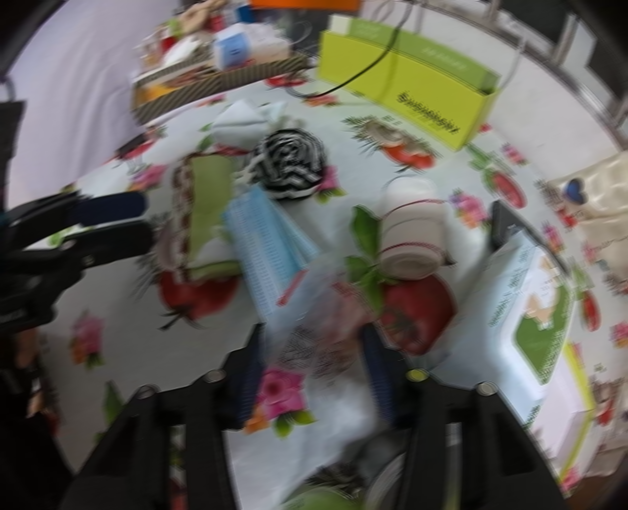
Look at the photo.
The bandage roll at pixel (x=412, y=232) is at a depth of 6 inches.
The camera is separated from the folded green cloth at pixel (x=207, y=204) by 6 inches.
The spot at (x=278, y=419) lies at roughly 5 inches from the camera.
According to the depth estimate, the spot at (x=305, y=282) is 4 inches from the camera.
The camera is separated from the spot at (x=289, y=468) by 4 inches.
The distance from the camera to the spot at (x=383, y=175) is 9 inches.
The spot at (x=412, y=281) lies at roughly 7 inches from the camera.
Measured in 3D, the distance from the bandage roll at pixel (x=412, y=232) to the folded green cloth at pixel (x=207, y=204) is 5 inches.
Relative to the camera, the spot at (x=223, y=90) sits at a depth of 12 inches.
